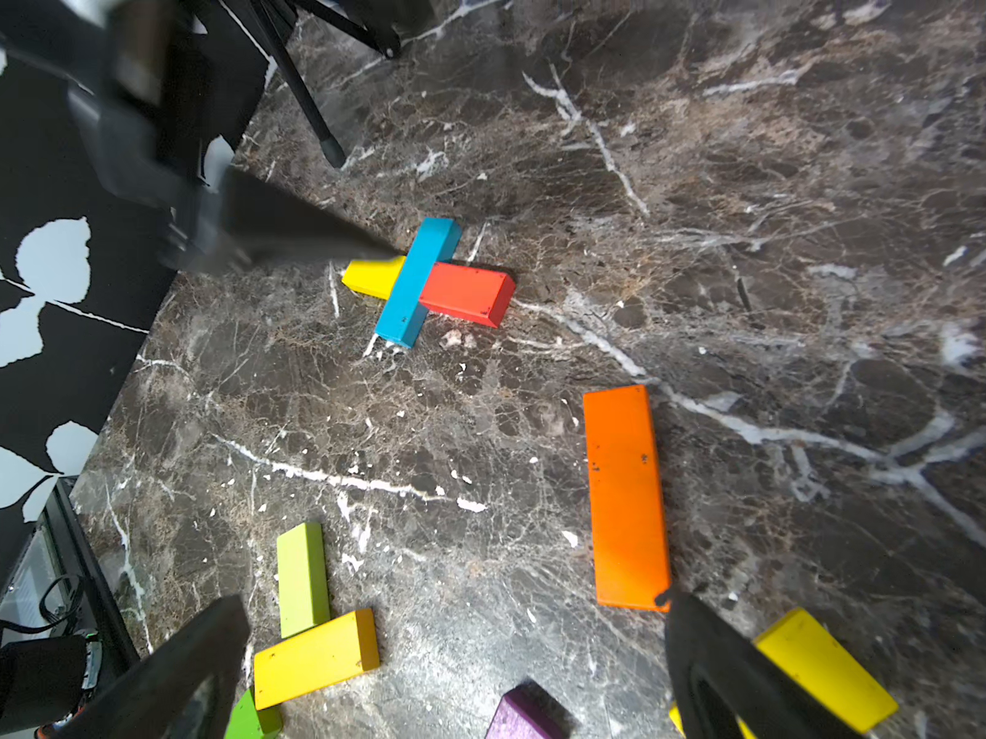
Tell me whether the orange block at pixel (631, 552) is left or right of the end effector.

Right.

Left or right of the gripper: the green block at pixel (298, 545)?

Left.

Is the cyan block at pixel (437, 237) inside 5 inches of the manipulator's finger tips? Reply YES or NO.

NO.

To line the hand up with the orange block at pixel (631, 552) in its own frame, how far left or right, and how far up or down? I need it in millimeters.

Right 77 millimeters, down 52 millimeters.

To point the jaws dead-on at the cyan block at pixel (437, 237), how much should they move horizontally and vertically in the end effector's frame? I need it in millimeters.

Left 9 millimeters, up 40 millimeters.

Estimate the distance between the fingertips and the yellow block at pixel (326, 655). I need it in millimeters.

188 millimeters.

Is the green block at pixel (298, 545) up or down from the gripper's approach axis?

Down.

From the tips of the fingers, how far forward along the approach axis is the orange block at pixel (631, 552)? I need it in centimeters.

6.5 centimeters.

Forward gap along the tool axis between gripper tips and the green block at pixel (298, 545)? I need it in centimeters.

13.9 centimeters.

